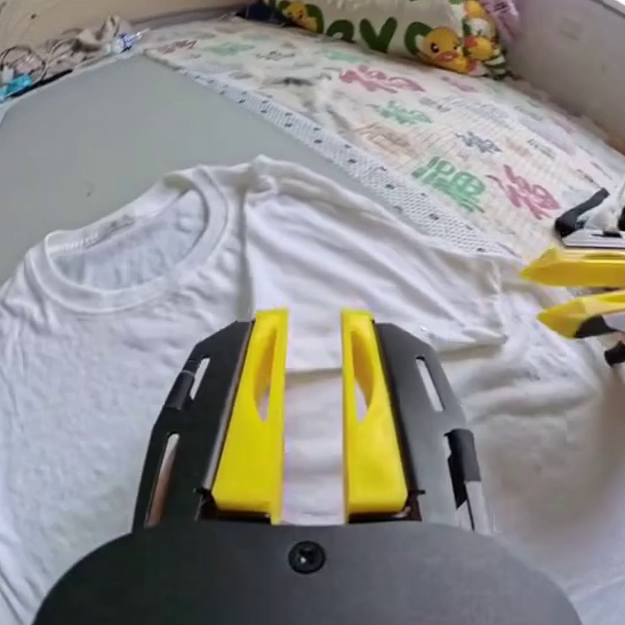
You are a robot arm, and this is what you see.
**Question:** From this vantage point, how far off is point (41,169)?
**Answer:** 49.9 centimeters, roughly.

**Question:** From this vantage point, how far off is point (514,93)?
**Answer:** 123.2 centimeters, roughly.

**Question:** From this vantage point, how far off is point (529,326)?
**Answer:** 35.9 centimeters, roughly.

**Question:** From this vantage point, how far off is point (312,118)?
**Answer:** 66.0 centimeters, roughly.

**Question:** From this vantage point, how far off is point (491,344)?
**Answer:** 33.9 centimeters, roughly.

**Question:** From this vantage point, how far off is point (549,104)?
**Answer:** 128.4 centimeters, roughly.

